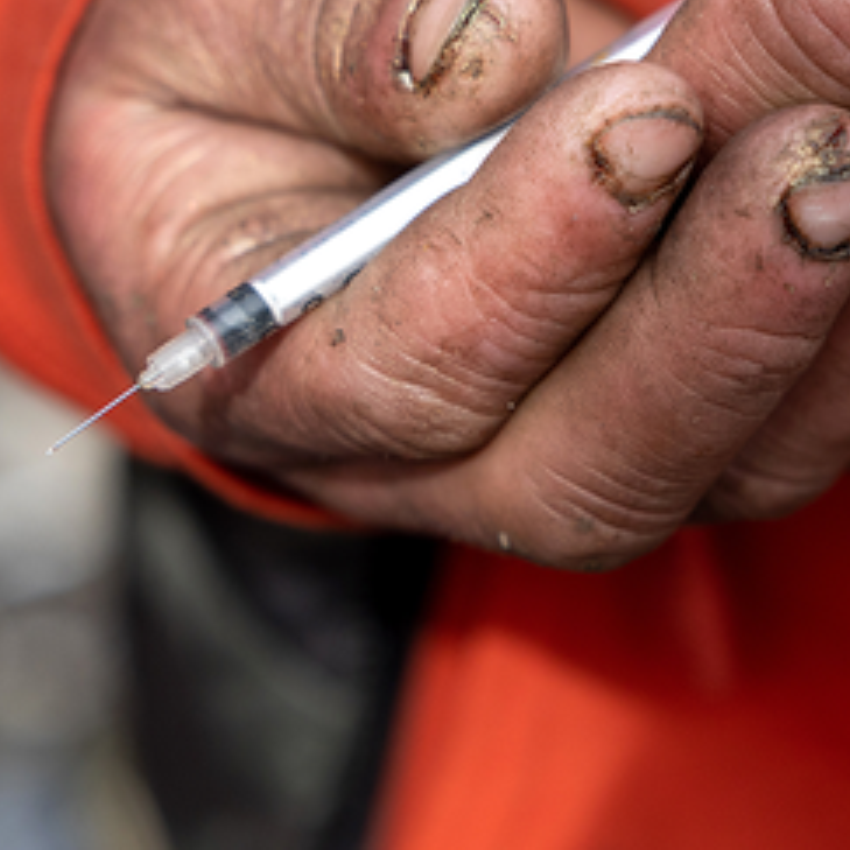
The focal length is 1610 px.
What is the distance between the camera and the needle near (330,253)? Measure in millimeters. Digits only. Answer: 185
